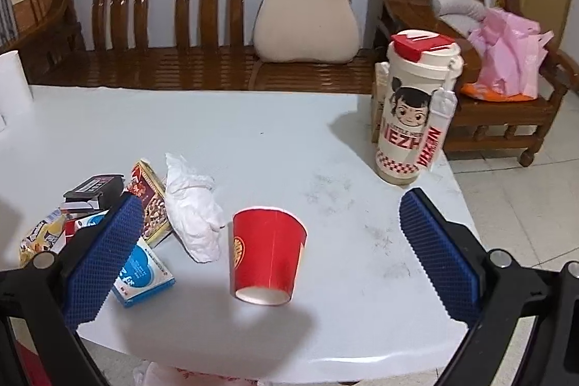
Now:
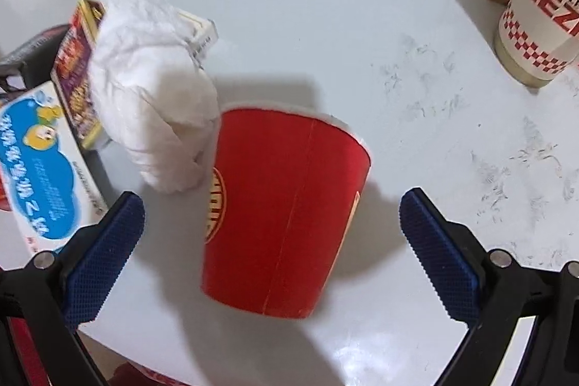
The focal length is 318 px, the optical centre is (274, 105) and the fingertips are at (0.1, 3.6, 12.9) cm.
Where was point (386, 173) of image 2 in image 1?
[316, 241]
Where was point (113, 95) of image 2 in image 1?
[179, 209]
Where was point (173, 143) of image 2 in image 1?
[210, 232]
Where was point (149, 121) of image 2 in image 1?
[197, 221]
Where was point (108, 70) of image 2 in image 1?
[175, 197]
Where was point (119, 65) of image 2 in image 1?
[180, 195]
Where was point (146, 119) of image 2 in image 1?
[196, 220]
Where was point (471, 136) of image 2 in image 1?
[363, 217]
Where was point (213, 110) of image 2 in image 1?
[222, 220]
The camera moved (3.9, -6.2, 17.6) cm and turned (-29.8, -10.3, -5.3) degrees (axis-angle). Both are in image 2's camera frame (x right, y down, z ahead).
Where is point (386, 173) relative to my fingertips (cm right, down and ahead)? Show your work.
Same point in image 1: (316, 241)
Lens distortion: too large to triangulate
Estimated depth ≈ 17.4 cm
Right of the camera ≈ 6.5 cm
Down from the camera ≈ 4.0 cm
Offset = (right, down, depth) − fingertips = (6.5, 4.0, 17.4) − (0.1, 3.6, 12.9) = (6.4, 0.4, 4.5) cm
Would closing now pinch that exact spot? no
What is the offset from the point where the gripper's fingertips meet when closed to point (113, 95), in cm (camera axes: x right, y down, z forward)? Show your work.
Same point in image 1: (179, 209)
Lens distortion: large, but it mostly cancels out here
Without the rotation = (179, 209) rotated by (29.8, 10.3, 5.3) degrees = (240, 32)
Shift in x = 240 − 113 = 127 px
Pixels from centre = 240 − 274 = -34 px
Depth = (focal length × move right − pixels from centre × move ahead) ÷ shift = (318 × 3.9 − (-34) × 17.6) ÷ 127 = (1240.2 − (-598.4)) ÷ 127 = 1838.6 ÷ 127 = 14.5 cm
Right of the camera ≈ -8.1 cm
Down from the camera ≈ -0.5 cm
Offset = (right, down, depth) − fingertips = (-8.1, -0.5, 14.5) − (0.1, 3.6, 12.9) = (-8.2, -4.1, 1.6) cm
Would closing now pinch that exact spot? no
